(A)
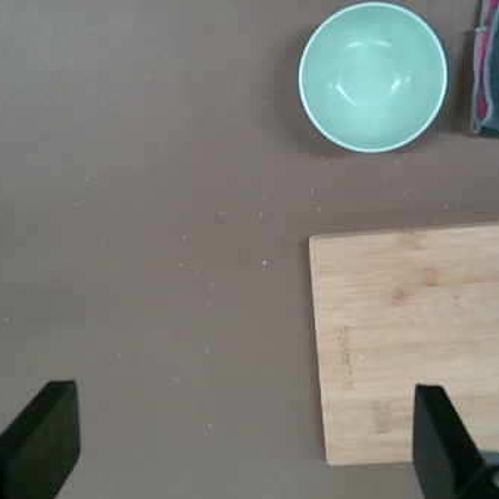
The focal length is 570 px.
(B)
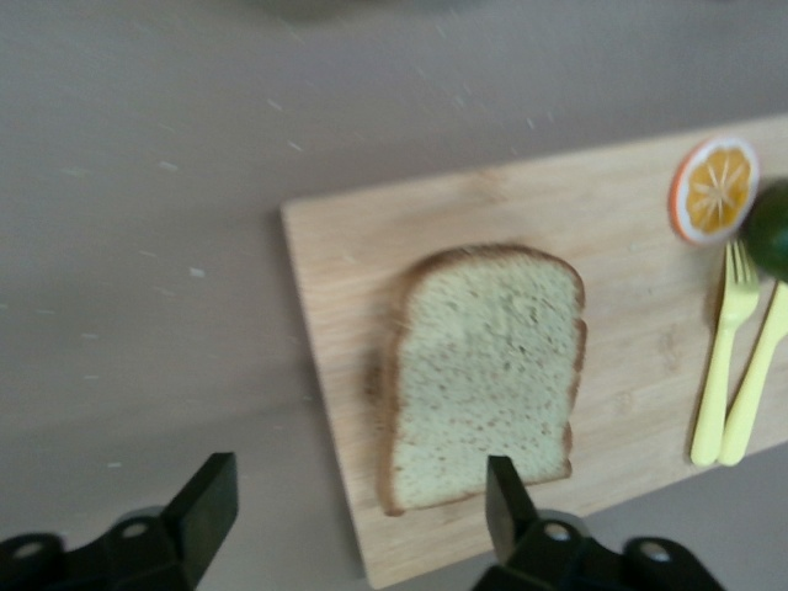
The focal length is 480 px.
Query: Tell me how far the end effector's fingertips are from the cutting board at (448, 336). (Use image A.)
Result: around 0.416 meters
